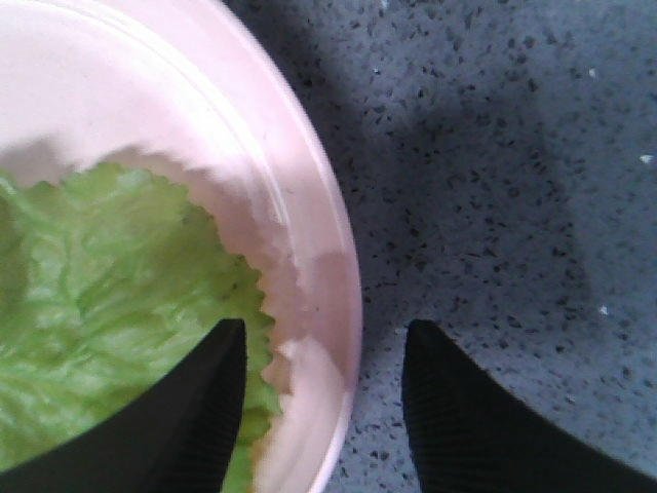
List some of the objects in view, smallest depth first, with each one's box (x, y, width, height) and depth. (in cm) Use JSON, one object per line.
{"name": "pink plate", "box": [0, 0, 361, 493], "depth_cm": 12.4}
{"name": "green lettuce leaf", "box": [0, 163, 279, 330], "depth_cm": 13.1}

